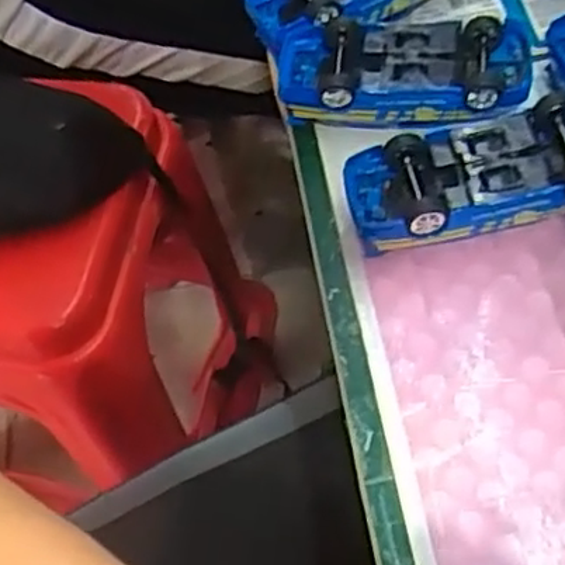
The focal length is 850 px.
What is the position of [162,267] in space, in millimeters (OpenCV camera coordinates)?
(-168, -21, 1183)

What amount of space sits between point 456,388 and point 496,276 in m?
0.07

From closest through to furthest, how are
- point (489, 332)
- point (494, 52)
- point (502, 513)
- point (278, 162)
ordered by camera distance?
point (502, 513)
point (489, 332)
point (494, 52)
point (278, 162)

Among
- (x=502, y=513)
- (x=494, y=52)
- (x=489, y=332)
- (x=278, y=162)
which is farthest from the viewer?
(x=278, y=162)

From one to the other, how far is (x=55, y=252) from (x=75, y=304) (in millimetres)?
47

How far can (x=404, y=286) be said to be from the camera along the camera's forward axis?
16.97 inches

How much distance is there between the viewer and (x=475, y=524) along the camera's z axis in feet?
1.17

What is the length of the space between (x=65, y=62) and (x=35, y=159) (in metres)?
0.25

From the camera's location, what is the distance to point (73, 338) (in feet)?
2.32

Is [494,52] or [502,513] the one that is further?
[494,52]

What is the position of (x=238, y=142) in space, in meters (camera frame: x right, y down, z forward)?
(-0.070, -0.220, 1.333)

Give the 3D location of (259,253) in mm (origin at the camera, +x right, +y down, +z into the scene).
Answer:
(-38, -46, 1371)

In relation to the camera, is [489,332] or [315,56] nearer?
[489,332]

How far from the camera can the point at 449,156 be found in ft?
1.41

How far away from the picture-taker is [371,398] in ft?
1.29

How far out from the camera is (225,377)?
3.473ft

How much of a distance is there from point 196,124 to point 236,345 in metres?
0.46

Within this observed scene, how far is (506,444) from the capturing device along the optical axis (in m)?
0.38

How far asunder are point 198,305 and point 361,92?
80.7 cm

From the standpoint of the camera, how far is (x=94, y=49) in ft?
3.02

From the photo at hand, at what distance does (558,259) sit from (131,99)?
1.691 ft

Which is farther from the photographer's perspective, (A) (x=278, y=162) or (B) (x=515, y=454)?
(A) (x=278, y=162)

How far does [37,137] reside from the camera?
723 mm
